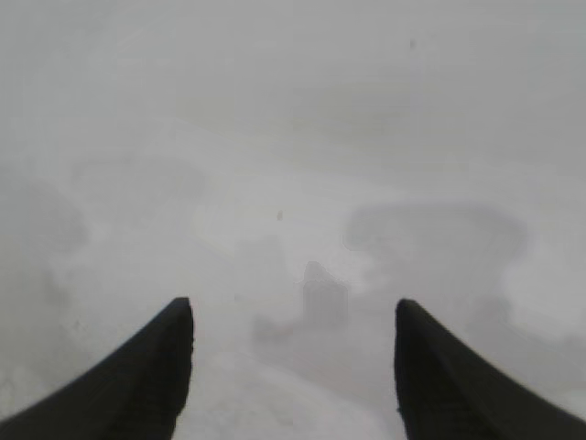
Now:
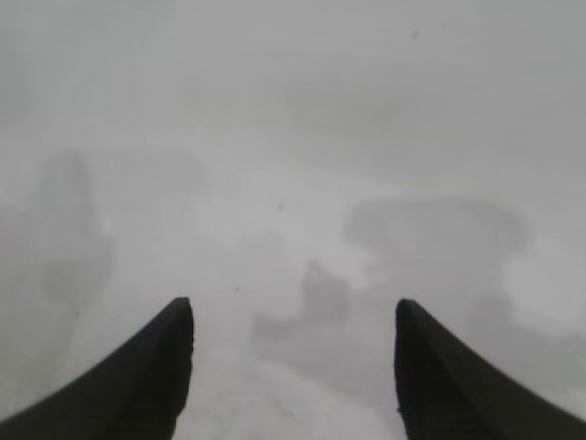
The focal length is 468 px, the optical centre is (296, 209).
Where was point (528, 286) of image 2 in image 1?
[527, 290]
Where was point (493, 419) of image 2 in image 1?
on the gripper
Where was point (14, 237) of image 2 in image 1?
[12, 244]
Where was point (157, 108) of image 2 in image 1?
[156, 114]
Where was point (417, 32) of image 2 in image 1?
[414, 38]
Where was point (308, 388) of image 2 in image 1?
[307, 394]
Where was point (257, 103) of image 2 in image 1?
[255, 109]
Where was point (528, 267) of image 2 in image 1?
[527, 271]
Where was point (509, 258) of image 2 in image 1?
[508, 263]
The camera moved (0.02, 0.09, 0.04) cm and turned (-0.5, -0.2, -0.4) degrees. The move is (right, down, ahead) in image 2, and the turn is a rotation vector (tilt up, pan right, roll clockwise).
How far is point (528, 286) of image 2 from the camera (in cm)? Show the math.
Match in image 1: (527, 290)
Lens distortion: small
With the camera's turn undone = (527, 290) rotated by (0.5, 0.2, 0.4) degrees = (528, 288)
Disparity in y = 288 - 286 = 2 px, too small to triangulate
Estimated depth ≈ 24.7 cm
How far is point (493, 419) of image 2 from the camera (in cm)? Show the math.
Match in image 1: it moves with the camera, so can't triangulate
Estimated depth ≈ 7.1 cm
